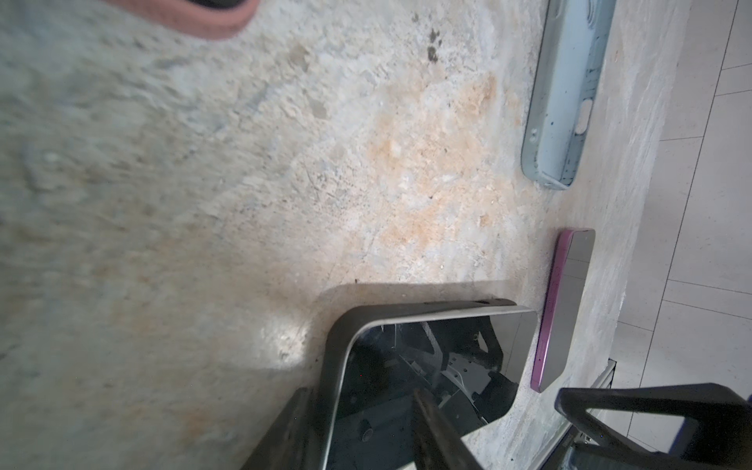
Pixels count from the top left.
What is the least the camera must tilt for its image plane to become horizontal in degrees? approx. 40°
